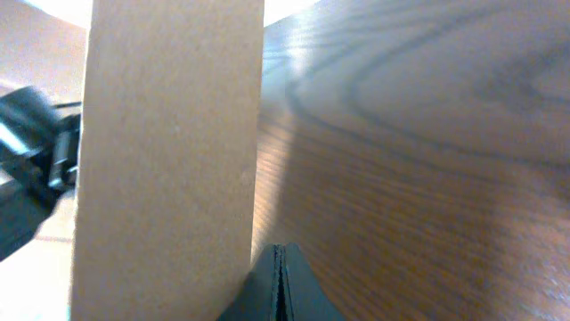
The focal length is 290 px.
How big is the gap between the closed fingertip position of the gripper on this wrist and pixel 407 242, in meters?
0.093

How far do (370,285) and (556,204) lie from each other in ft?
0.319

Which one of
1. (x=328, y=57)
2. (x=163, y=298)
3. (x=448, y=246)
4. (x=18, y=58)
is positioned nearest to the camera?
(x=163, y=298)

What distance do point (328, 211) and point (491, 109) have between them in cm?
11.9

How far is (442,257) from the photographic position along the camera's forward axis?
140 millimetres

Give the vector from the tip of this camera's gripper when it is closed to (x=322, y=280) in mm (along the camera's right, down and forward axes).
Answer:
(28, 50, 107)

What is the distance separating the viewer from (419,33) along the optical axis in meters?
0.183

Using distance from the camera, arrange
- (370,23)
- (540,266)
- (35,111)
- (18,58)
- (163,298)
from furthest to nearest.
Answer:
(18,58) → (35,111) → (370,23) → (540,266) → (163,298)

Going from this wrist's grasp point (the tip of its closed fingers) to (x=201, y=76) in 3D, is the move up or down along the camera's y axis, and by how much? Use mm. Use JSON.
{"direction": "up", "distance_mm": 58}

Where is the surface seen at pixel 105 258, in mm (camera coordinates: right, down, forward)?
(-43, 24, 70)

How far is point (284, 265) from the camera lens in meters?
0.076

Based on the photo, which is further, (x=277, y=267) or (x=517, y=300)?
(x=517, y=300)

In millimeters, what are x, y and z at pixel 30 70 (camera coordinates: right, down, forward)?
(-658, -231, 749)

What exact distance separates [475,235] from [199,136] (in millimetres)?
128

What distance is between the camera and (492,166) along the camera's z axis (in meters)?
0.131

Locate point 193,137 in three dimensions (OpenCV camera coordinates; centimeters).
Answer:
(-2.4, -0.6, 7.9)

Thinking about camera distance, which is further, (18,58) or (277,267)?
(18,58)

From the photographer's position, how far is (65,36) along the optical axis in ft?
2.513

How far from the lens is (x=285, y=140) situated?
0.290 m

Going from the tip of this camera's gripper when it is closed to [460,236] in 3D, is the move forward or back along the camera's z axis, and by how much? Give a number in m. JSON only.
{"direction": "forward", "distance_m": 0.040}

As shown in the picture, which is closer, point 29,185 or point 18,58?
point 29,185

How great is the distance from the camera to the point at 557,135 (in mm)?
115

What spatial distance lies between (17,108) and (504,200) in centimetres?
39.3

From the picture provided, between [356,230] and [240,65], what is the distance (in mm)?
141

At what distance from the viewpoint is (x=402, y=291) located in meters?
0.152

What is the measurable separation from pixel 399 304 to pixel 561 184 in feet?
0.298

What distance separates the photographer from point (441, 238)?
0.143 meters
